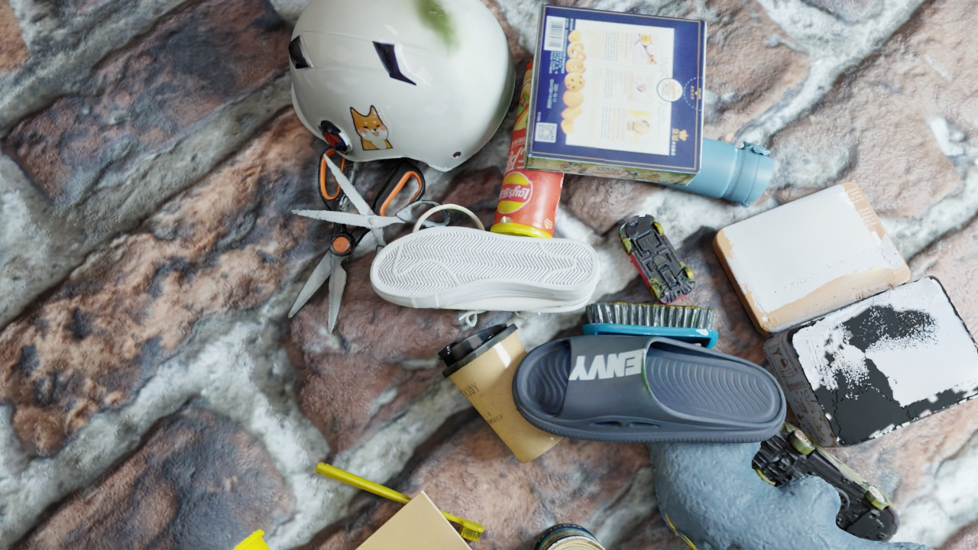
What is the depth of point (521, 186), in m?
0.761
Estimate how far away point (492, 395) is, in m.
0.686
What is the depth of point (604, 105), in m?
0.728
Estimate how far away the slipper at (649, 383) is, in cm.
67.1
